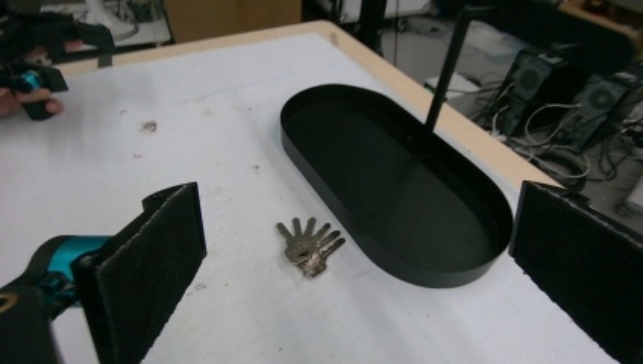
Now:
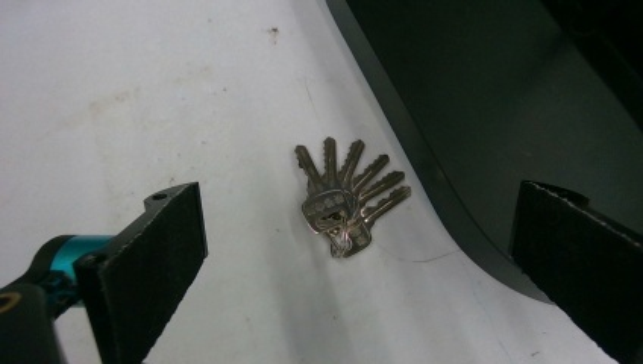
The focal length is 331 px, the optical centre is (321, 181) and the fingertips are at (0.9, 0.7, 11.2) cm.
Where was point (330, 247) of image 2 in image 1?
[303, 273]
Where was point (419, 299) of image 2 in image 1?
[359, 296]
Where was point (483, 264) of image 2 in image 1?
[393, 272]
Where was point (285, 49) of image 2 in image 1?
[264, 176]
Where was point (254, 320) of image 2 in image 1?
[262, 321]
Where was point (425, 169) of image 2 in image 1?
[352, 227]
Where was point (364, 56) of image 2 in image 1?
[310, 175]
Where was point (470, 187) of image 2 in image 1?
[378, 234]
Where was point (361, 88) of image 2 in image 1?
[310, 192]
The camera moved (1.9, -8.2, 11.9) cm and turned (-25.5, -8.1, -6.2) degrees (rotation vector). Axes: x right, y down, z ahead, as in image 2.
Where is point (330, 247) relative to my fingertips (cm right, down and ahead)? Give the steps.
Same point in image 1: (303, 273)
Lens distortion: small
Corrected for the turn = (303, 273) rotated by (25.5, 8.1, 6.2) degrees = (349, 123)
Parallax in y = 123 − 247 = -124 px
Pixels from centre = 123 − 181 = -58 px
Depth = (focal length × move down − pixels from centre × move ahead) / parallax = (331 × (-8.2) − (-58) × 11.9) / (-124) = (-2714.2 − (-690.2)) / (-124) = -2024 / (-124) = 16.3 cm
Right of the camera = (x − centre x) × depth / focal length = (330 − 321) × 16.3 / 331 = 0.4 cm
Down from the camera = (y − centre y) × depth / focal length = (247 − 181) × 16.3 / 331 = 3.3 cm
From the fingertips = (right, down, depth) − fingertips = (0.4, 3.3, 16.3) − (0.9, 0.7, 11.2) = (-0.5, 2.6, 5.1) cm
Between the fingers? no
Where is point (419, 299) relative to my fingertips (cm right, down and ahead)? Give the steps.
Same point in image 1: (359, 296)
Lens distortion: small
Corrected for the turn = (359, 296) rotated by (25.5, 8.1, 6.2) degrees = (400, 151)
Parallax in y = 151 − 299 = -148 px
Pixels from centre = 151 − 181 = -30 px
Depth = (focal length × move down − pixels from centre × move ahead) / parallax = (331 × (-8.2) − (-30) × 11.9) / (-148) = (-2714.2 − (-357)) / (-148) = -2357.2 / (-148) = 15.9 cm
Right of the camera = (x − centre x) × depth / focal length = (419 − 321) × 15.9 / 331 = 4.7 cm
Down from the camera = (y − centre y) × depth / focal length = (299 − 181) × 15.9 / 331 = 5.7 cm
From the fingertips = (right, down, depth) − fingertips = (4.7, 5.7, 15.9) − (0.9, 0.7, 11.2) = (3.8, 5.0, 4.7) cm
Between the fingers? no
